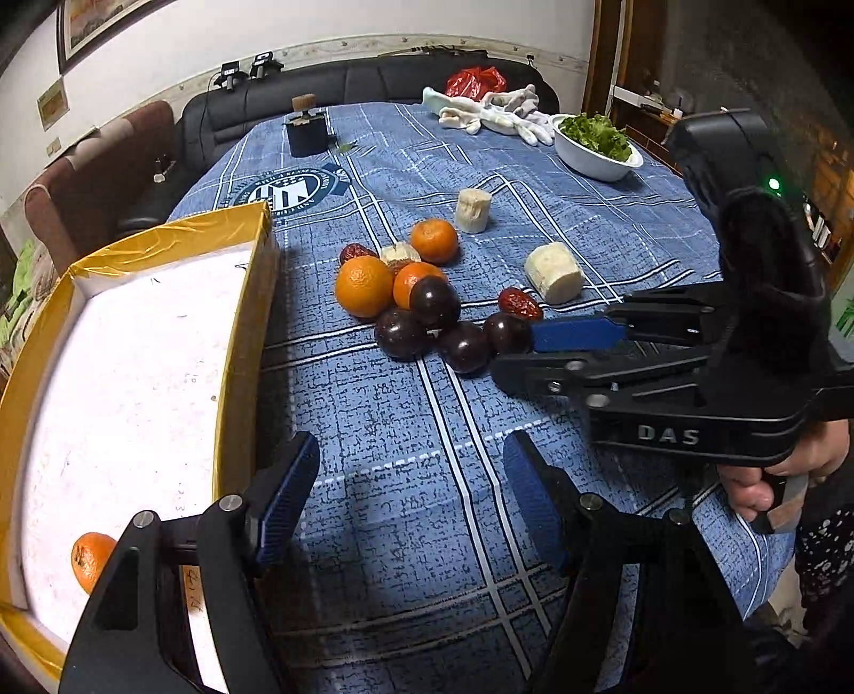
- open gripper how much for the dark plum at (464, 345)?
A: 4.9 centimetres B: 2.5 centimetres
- B
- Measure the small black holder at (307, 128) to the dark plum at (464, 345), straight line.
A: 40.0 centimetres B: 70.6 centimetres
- A
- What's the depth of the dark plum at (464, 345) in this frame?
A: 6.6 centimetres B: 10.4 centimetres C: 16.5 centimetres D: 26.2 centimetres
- C
